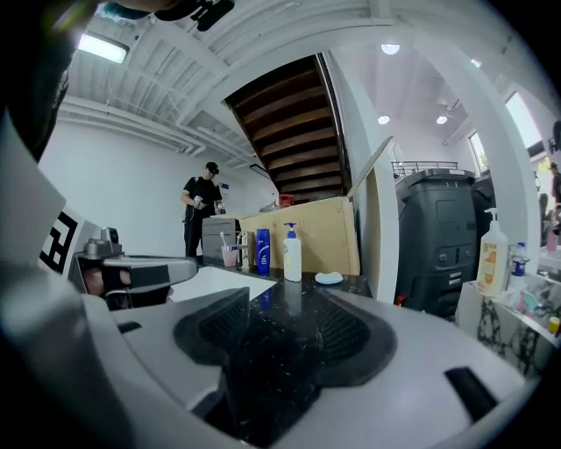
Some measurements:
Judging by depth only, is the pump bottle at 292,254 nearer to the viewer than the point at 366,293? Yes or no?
no
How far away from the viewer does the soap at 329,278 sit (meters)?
approximately 0.390 meters
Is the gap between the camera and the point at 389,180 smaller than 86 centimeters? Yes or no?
yes
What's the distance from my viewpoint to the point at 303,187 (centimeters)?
approximately 256.2 centimeters
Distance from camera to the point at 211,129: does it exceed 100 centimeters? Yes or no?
yes
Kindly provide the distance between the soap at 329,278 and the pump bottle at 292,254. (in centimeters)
approximately 14.2 centimeters
